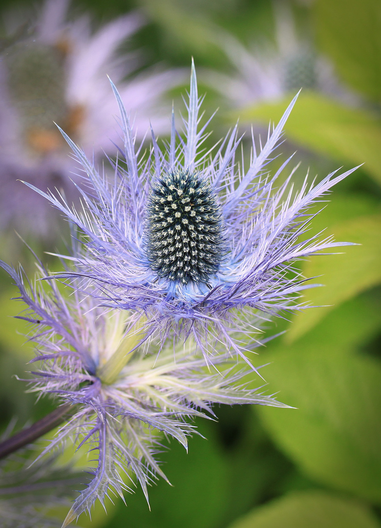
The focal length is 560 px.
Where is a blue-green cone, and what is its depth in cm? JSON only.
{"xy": [184, 228], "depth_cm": 16.7}
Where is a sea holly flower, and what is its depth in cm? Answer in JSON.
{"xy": [196, 231], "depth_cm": 16.5}
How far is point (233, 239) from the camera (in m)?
0.169
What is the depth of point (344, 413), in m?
0.222
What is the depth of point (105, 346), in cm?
17.1
